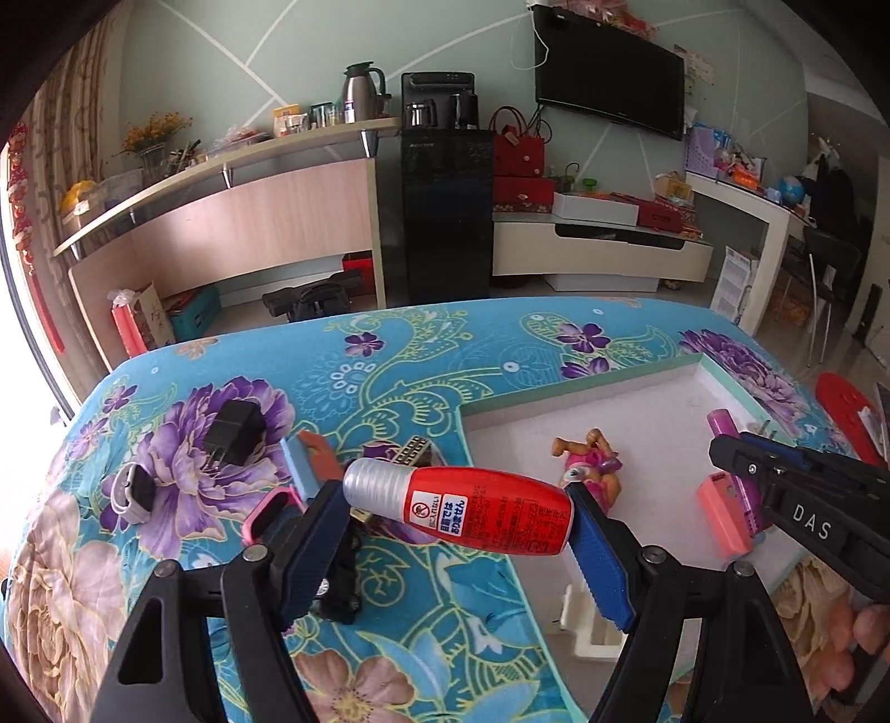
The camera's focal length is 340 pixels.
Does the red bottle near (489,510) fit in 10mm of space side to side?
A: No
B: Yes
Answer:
A
